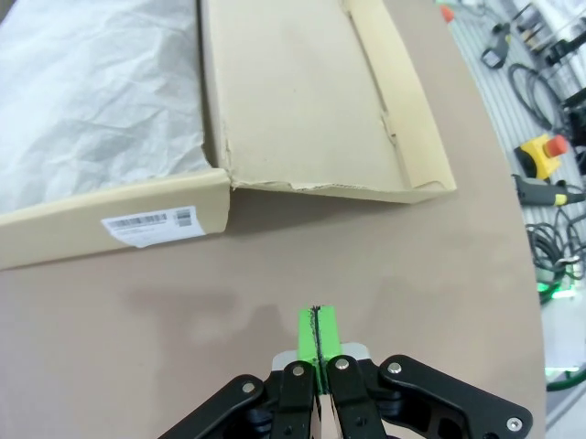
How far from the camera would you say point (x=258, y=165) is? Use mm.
About 156 millimetres.

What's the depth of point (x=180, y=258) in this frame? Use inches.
About 9.7 inches.

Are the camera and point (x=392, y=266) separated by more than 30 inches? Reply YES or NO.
NO.

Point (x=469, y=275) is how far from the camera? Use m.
About 0.309 metres.

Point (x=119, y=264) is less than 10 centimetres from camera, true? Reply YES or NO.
NO.

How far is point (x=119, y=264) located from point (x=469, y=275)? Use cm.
About 32.5 centimetres.

